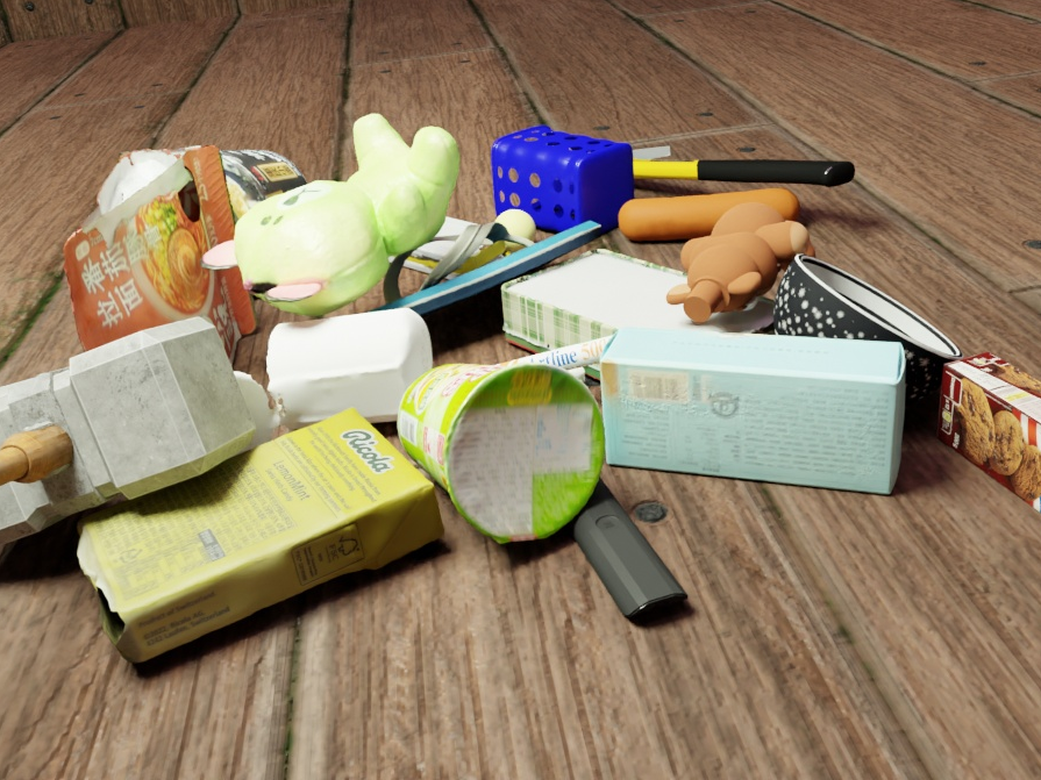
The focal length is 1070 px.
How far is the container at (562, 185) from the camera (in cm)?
103.4
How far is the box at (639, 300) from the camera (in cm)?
77.7
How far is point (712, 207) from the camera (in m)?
0.956
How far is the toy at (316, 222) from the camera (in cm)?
79.2
